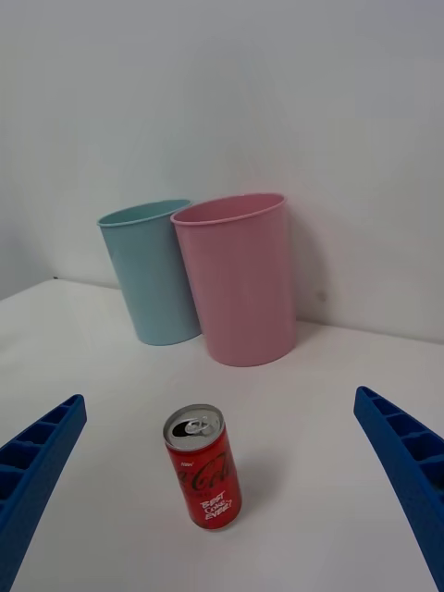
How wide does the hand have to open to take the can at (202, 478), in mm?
Around 49 mm

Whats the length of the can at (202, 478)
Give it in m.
Around 0.112 m

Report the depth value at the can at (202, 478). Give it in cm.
Around 29.1 cm

